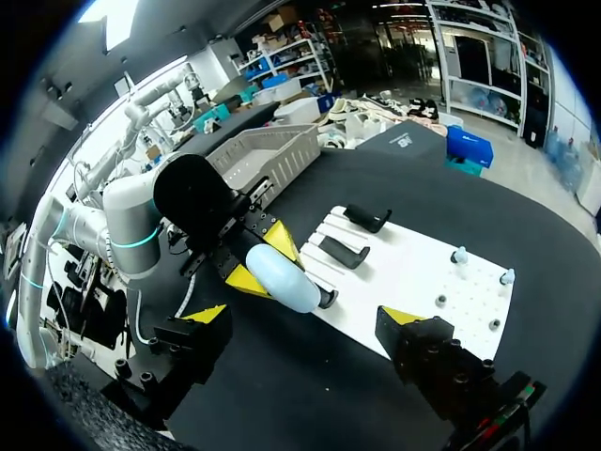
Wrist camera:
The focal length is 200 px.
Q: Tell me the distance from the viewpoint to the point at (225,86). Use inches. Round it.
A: Approx. 118 in
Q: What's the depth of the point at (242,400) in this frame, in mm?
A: Approx. 181 mm
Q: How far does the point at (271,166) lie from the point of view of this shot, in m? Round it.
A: Approx. 0.36 m
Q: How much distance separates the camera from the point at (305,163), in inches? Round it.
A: Approx. 17 in
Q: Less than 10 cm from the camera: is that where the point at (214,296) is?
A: No
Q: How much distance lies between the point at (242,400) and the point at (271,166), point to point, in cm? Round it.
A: Approx. 39 cm
